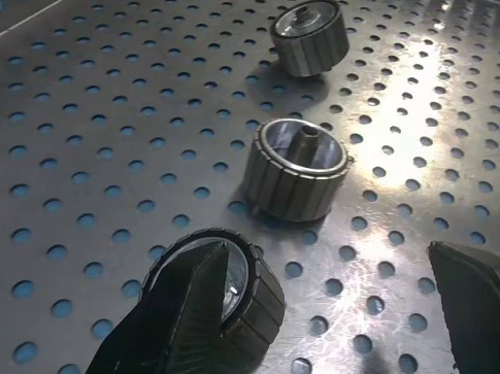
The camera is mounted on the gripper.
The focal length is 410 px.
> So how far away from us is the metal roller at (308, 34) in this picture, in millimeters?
Close to 182 mm.
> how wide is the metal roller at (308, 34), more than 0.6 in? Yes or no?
Yes
